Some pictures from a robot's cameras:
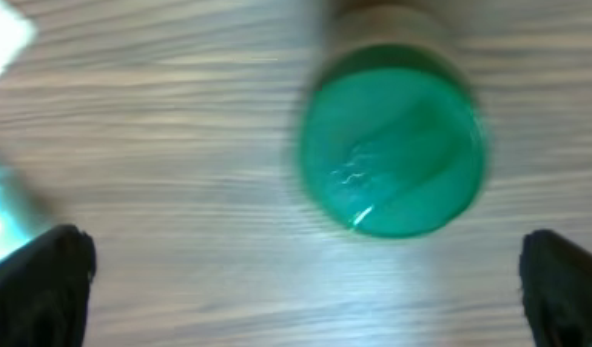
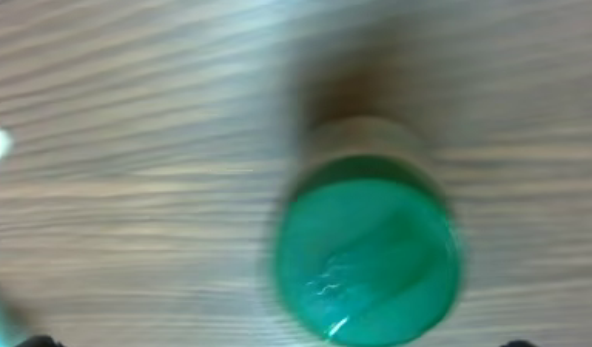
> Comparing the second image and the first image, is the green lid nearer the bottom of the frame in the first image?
No.
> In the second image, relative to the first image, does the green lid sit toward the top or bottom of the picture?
Bottom.
